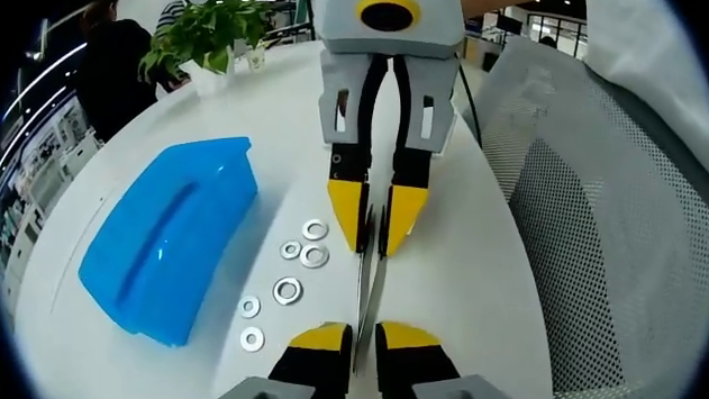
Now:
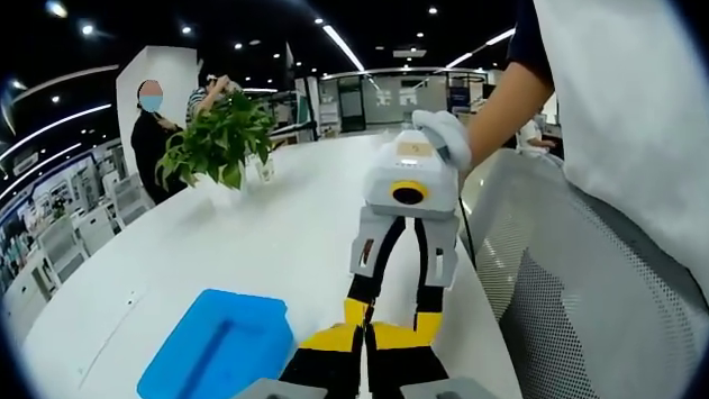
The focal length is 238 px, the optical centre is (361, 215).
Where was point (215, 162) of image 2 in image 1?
[200, 48]
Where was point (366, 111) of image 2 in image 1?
hidden
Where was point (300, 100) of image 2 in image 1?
[299, 2]
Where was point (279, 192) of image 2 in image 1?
[267, 76]
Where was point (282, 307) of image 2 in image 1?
[245, 144]
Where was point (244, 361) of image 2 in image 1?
[198, 224]
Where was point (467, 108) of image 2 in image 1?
[479, 34]
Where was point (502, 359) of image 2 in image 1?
[512, 240]
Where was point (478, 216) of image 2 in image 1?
[482, 97]
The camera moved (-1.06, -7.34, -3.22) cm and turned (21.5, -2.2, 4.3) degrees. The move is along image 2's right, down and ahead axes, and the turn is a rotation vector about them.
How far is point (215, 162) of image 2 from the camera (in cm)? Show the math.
In image 1: (200, 48)
Lens distortion: too large to triangulate
Depth ≈ 54.2 cm
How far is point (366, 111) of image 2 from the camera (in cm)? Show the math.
In image 1: hidden, so can't triangulate
Depth ≈ 513.9 cm
